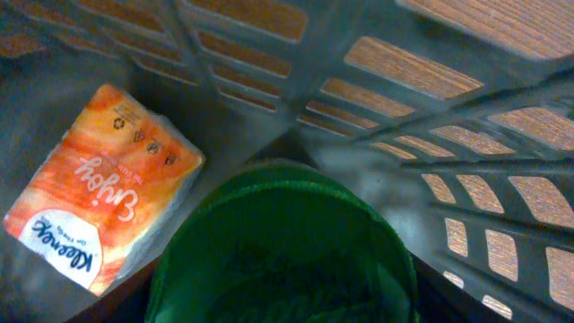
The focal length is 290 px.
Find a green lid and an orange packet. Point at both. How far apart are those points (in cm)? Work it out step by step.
Green lid: pixel (283, 254), depth: about 7.0 cm
Orange packet: pixel (106, 188), depth: about 11.9 cm
Offset in the image plane: about 7.5 cm
Depth offset = 11.9 - 7.0 = 4.9 cm
Straight-line distance = sqrt(offset in the image plane^2 + depth offset^2) = sqrt(7.5^2 + 4.9^2) = 9.0 cm
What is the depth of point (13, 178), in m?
0.14
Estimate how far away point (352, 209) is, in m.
0.07
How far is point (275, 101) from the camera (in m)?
0.12
